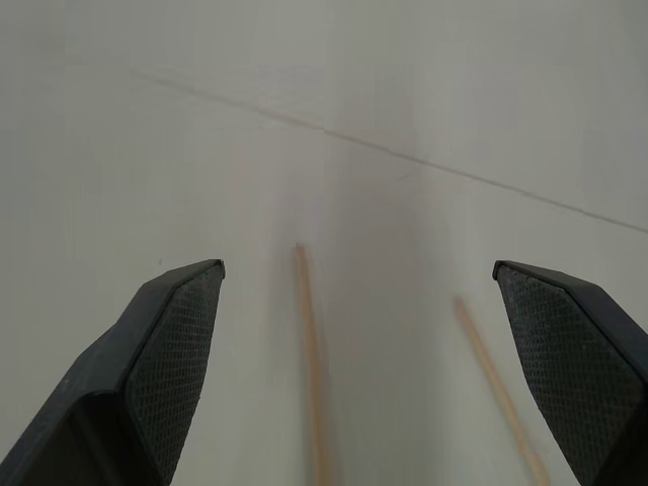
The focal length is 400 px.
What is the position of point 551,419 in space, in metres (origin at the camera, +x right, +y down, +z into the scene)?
(0.045, 0.035, 0.078)

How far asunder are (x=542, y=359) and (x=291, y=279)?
144 mm

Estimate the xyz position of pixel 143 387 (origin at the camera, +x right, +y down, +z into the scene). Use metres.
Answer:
(-0.027, 0.022, 0.060)

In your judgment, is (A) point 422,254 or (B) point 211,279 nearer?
(B) point 211,279

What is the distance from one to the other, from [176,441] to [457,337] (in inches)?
6.89

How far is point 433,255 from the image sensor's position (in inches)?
9.22

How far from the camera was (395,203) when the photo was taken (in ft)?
0.798

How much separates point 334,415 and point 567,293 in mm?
141

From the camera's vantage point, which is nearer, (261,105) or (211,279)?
(211,279)

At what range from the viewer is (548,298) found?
78 millimetres

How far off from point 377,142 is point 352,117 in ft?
0.074

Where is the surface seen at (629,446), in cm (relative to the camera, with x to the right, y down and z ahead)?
(4.7, 3.1, 6.1)

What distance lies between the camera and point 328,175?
241 millimetres

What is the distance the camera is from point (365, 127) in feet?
0.847

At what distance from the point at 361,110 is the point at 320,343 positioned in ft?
0.501

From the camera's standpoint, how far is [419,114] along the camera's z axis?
0.883ft

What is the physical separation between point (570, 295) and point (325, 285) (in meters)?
0.149

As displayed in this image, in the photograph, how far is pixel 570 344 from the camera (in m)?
0.072

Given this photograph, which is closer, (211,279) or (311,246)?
(211,279)

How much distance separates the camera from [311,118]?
25.2cm

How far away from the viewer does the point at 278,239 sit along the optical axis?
219 mm
